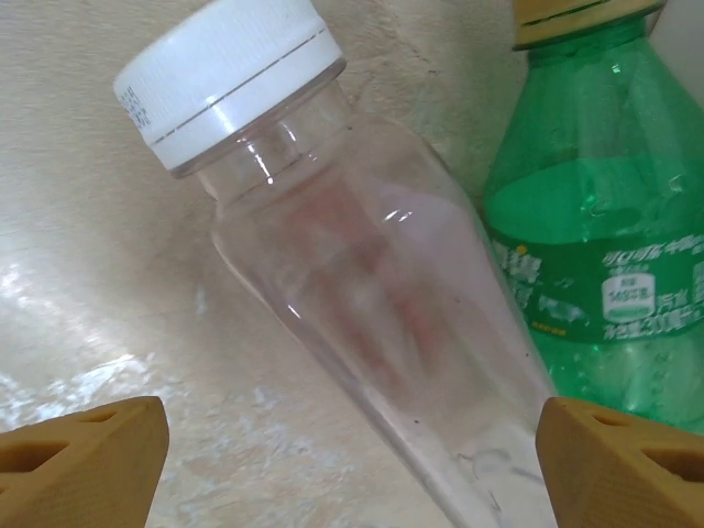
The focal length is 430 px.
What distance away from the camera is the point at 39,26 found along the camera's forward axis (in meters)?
0.097

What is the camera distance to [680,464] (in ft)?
0.232

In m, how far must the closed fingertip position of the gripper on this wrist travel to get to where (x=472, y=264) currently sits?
0.043

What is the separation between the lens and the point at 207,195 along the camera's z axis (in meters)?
0.121

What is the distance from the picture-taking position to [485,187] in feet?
0.450

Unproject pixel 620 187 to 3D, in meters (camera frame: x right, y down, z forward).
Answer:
(0.063, -0.017, 0.100)

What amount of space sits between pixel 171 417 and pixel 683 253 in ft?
0.492

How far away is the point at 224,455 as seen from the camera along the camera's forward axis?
0.150 meters

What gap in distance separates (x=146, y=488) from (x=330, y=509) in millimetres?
109

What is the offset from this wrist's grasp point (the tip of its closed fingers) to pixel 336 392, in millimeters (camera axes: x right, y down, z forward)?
(-6, 13, 63)

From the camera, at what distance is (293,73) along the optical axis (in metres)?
0.069

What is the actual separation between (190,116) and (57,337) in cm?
9.0

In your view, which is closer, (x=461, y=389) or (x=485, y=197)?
(x=461, y=389)

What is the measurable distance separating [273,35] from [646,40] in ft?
0.295

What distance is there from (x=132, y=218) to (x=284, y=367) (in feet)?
0.220

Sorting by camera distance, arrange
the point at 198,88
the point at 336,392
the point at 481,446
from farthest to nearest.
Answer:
1. the point at 336,392
2. the point at 481,446
3. the point at 198,88

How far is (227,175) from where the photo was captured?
0.075 m

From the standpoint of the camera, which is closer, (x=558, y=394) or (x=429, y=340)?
(x=429, y=340)

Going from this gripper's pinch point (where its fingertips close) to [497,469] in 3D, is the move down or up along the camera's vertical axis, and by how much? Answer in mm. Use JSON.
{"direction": "down", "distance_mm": 23}

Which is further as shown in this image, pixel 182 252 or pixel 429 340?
pixel 182 252

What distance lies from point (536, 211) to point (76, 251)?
0.400 ft

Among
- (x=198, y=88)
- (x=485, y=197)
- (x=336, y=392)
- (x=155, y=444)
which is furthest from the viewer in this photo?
(x=336, y=392)

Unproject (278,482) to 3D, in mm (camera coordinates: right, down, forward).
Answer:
(-26, 83, 162)

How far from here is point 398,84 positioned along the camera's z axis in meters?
0.127

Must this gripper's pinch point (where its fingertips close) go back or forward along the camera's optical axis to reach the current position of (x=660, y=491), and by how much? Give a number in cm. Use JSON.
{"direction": "back", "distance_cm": 3.6}

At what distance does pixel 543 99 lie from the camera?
0.365 feet

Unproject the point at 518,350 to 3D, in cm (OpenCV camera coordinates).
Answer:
(4.2, 2.2, 10.8)
